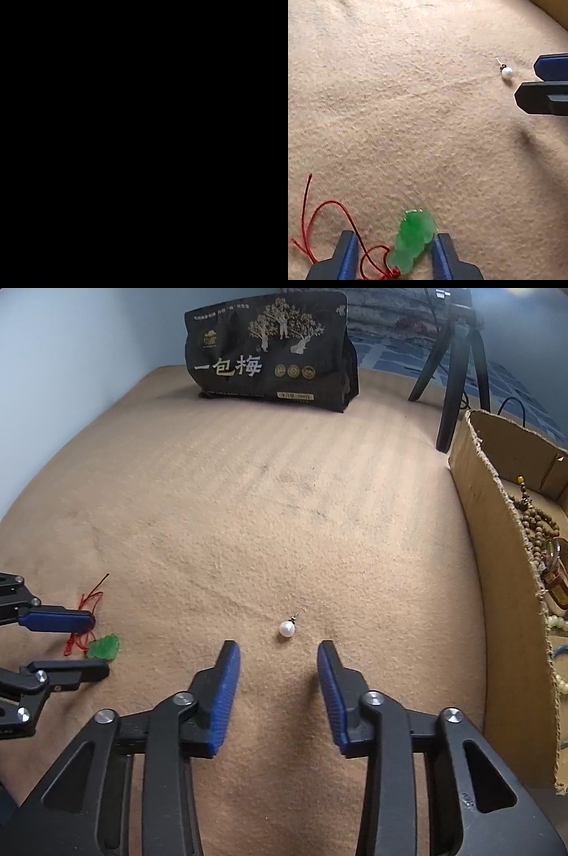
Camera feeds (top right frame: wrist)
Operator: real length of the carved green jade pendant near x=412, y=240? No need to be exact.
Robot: 3 cm.
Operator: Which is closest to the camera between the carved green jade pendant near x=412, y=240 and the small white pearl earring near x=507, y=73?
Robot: The carved green jade pendant.
